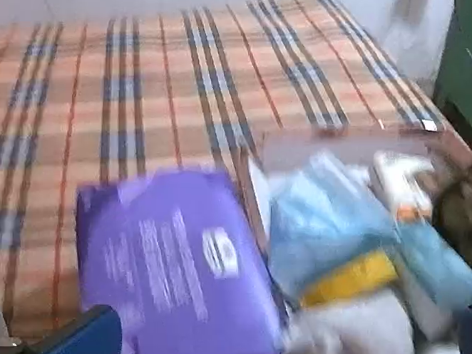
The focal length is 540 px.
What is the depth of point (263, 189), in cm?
40.6
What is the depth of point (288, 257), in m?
0.31
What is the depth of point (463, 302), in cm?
28.1
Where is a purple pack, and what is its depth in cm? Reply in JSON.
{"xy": [165, 243], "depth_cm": 26.5}
